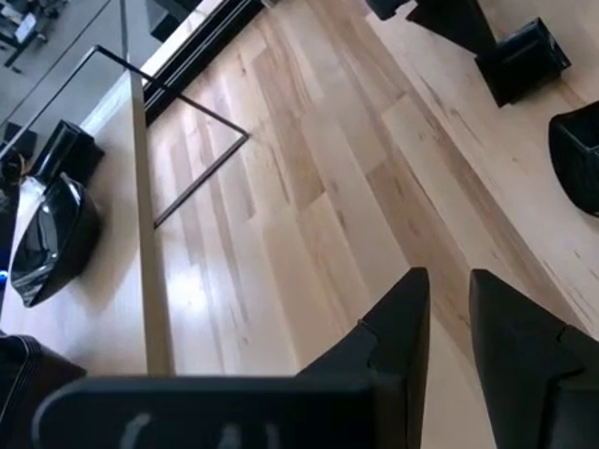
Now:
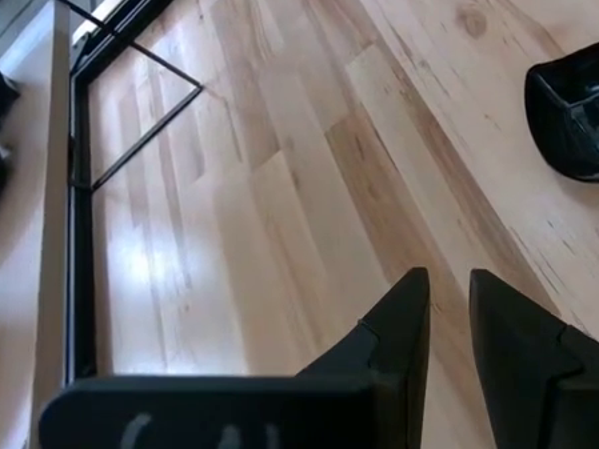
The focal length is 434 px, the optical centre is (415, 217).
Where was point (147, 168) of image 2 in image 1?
[200, 210]
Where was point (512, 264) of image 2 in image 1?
[545, 292]
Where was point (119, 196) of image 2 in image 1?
[175, 236]
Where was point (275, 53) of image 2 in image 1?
[315, 104]
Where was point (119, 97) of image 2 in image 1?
[170, 145]
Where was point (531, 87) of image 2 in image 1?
[554, 134]
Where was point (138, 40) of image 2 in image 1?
[185, 93]
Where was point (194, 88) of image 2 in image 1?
[240, 136]
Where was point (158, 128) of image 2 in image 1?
[209, 173]
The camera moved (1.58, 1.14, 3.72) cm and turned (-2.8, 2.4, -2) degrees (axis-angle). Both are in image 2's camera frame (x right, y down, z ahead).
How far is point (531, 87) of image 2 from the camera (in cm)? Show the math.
Match in image 1: (554, 134)
Lens distortion: small
With the camera's turn undone = (554, 134) rotated by (2.8, -2.4, 2) degrees = (539, 118)
Parallax in y = 118 - 87 = 31 px
Pixels from centre = 118 - 217 = -99 px
Depth = (focal length * move down - pixels from centre * move ahead) / parallax = (434 * 1.14 - (-99) * 3.72) / 31 = (494.76 - (-368.28)) / 31 = 863.04 / 31 = 27.8 cm
